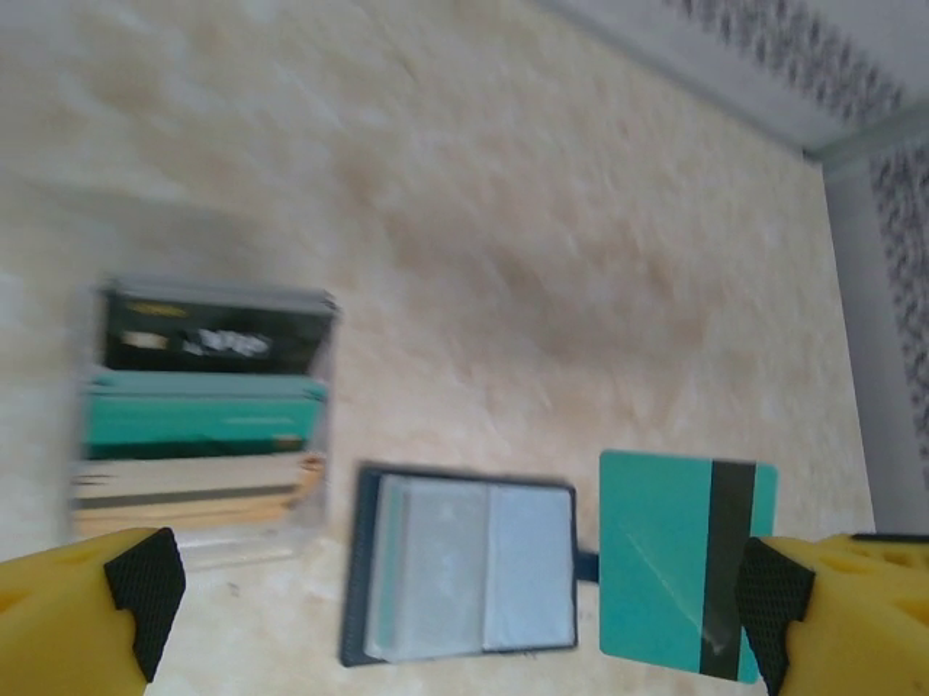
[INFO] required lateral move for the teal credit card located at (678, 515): right
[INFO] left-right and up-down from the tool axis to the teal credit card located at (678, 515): right: 72 mm, down: 58 mm
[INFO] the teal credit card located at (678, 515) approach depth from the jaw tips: 76 mm
